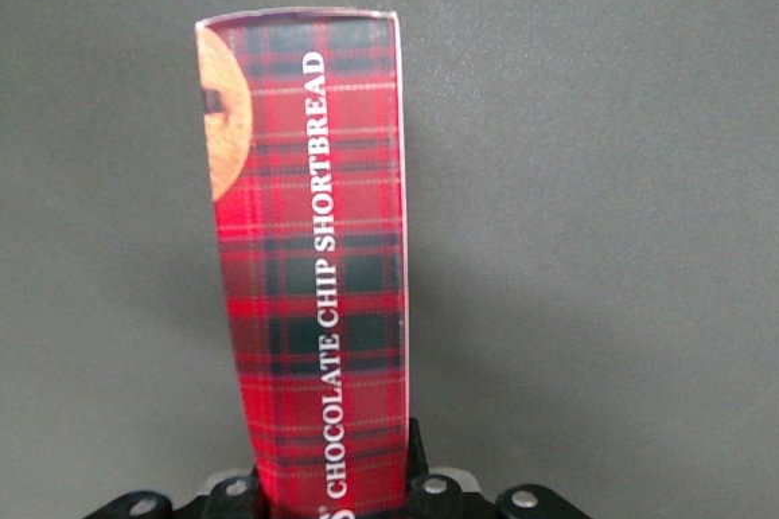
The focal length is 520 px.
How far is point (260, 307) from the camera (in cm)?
10.8
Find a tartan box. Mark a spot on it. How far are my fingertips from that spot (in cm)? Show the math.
Where the fingertips would meet: pixel (342, 437), depth ≈ 16.3 cm
Tartan box: pixel (300, 82), depth ≈ 9.8 cm
Ahead = object depth - fingertip depth = 9.8 - 16.3 = -6.5 cm
Right of the fingertips ≈ -0.3 cm
Down from the fingertips ≈ -8.8 cm
Total distance = √(ahead² + right² + down²) = √((-6.5)² + (-0.3)² + (-8.8)²) = 10.9 cm
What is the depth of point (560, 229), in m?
0.187
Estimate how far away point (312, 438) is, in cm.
11.5
